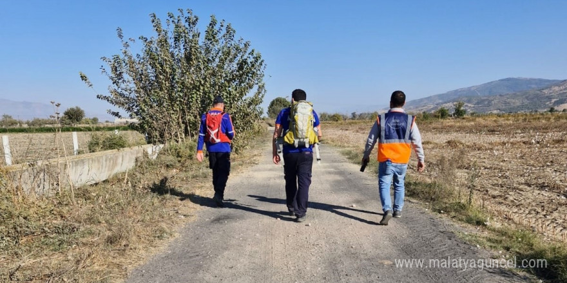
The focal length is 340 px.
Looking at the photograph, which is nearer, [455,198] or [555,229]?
[555,229]

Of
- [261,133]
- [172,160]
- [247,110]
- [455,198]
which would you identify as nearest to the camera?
[455,198]

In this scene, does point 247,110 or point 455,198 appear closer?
point 455,198

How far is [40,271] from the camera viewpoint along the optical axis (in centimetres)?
327

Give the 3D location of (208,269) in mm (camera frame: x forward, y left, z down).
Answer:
(3588, 787, 1342)

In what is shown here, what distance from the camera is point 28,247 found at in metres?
3.81

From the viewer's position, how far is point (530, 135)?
77.9ft

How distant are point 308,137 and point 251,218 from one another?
63.7 inches

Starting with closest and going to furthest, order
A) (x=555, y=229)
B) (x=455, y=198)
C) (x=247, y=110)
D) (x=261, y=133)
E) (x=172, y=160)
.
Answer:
(x=555, y=229) → (x=455, y=198) → (x=172, y=160) → (x=247, y=110) → (x=261, y=133)

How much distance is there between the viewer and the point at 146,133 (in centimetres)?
1128

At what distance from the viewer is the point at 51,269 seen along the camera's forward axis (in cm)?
332

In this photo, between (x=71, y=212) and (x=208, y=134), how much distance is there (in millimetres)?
2403

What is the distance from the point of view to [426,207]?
19.4ft

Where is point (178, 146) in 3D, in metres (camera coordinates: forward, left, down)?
(10.11, 3.11, 0.16)

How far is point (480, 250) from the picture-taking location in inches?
156

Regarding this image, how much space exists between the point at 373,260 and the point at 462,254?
104cm

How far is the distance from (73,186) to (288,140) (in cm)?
426

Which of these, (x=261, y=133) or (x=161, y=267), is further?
(x=261, y=133)

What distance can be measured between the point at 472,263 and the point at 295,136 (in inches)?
104

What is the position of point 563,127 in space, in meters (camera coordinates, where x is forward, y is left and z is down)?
(29.36, -24.03, -1.19)

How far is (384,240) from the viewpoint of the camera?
14.4ft

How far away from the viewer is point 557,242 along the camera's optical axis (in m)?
4.22

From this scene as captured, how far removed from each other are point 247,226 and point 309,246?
1161 millimetres
